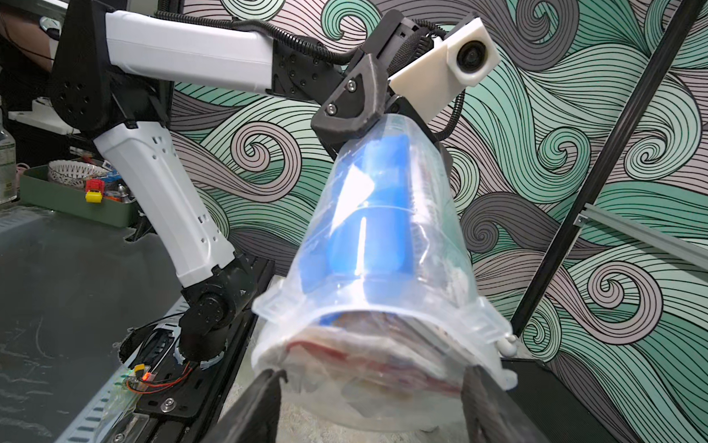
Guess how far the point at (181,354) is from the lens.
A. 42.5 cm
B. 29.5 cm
A
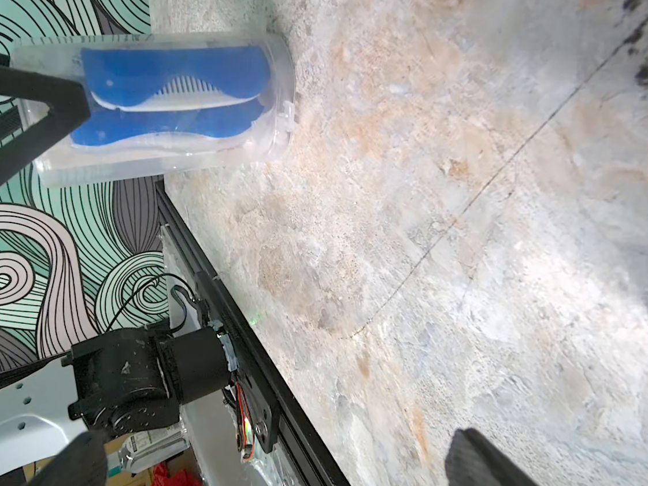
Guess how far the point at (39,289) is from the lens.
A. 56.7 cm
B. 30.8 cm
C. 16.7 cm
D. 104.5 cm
A
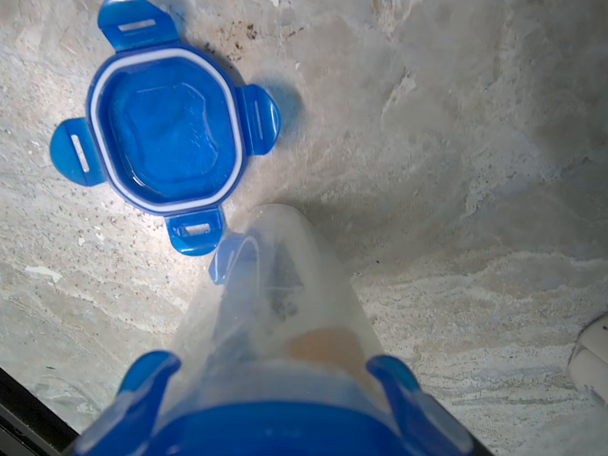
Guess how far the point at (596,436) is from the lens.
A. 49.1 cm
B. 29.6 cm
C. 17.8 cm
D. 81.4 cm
B
